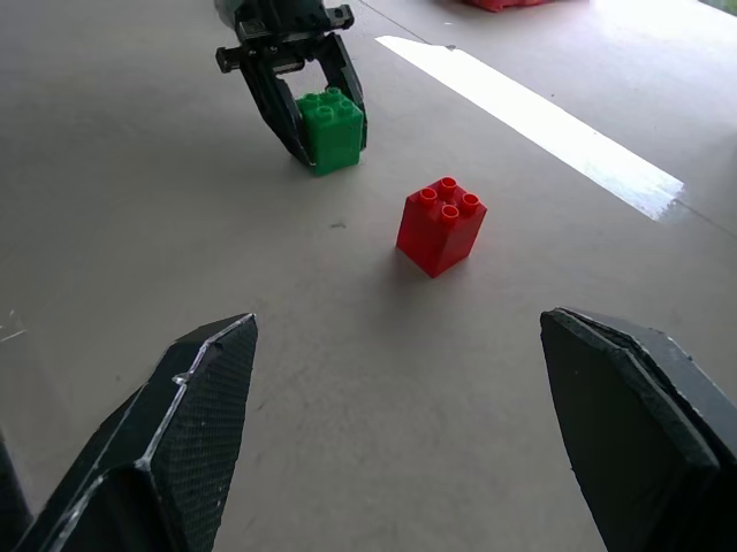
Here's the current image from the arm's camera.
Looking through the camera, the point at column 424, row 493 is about 178 mm away.
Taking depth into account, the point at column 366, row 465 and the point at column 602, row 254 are 186 mm apart.
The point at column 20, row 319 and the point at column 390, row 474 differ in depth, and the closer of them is the point at column 390, row 474.
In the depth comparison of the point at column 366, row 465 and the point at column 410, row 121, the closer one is the point at column 366, row 465.
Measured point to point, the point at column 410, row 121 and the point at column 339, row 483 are 256 mm apart.
